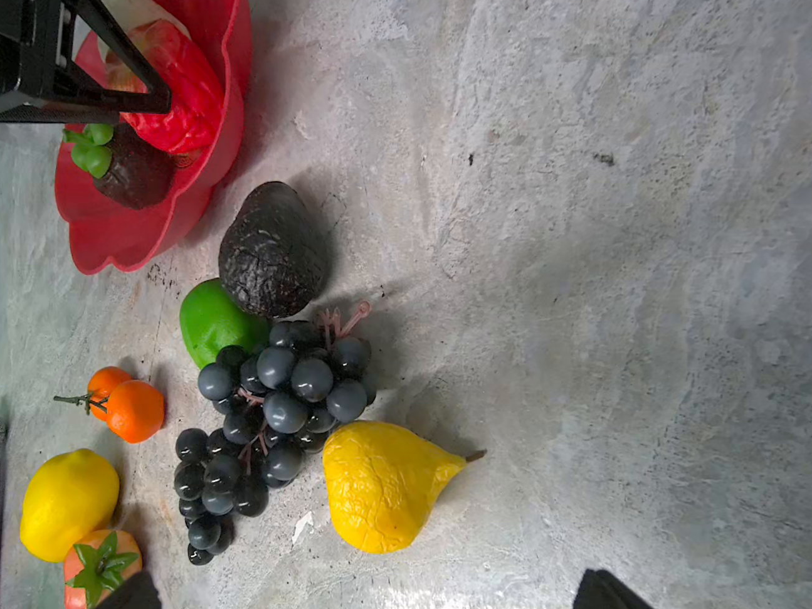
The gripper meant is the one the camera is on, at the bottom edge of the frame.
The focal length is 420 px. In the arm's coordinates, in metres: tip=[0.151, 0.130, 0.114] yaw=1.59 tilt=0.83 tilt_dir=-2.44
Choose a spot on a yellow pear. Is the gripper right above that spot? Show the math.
Yellow pear: pixel (379, 488)
Spot straight below the gripper: (506, 508)
Offset right in the image ≈ -0.035 m
Offset up in the image ≈ 0.011 m
Image right, in the arm's axes = (cos(yaw), sin(yaw)) = (cos(1.59), sin(1.59)) = (-0.019, 1.000)
Image up, in the arm's axes = (-sin(yaw), cos(yaw)) = (-1.000, -0.019)
Move = offset right · image right + offset up · image up = -0.035 · (-0.019, 1.000) + 0.011 · (-1.000, -0.019) = (-0.010, -0.035) m
Goal = tip + move = (0.151, 0.130) + (-0.010, -0.035) = (0.141, 0.095) m
Distance to move = √((-0.010)² + (-0.035)²) = 0.036 m
Lined up (within 0.02 m)? 0.036 ≥ 0.02, so no
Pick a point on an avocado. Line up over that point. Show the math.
Avocado: pixel (271, 249)
Spot straight below the gripper: (506, 508)
Offset right in the image ≈ -0.094 m
Offset up in the image ≈ 0.114 m
Image right, in the arm's axes = (cos(yaw), sin(yaw)) = (cos(1.59), sin(1.59)) = (-0.019, 1.000)
Image up, in the arm's axes = (-sin(yaw), cos(yaw)) = (-1.000, -0.019)
Move = offset right · image right + offset up · image up = -0.094 · (-0.019, 1.000) + 0.114 · (-1.000, -0.019) = (-0.112, -0.096) m
Goal = tip + move = (0.151, 0.130) + (-0.112, -0.096) = (0.039, 0.034) m
Distance to move = √((-0.112)² + (-0.096)²) = 0.148 m
Lined up before moving (within 0.02 m)? 0.148 ≥ 0.02, so no
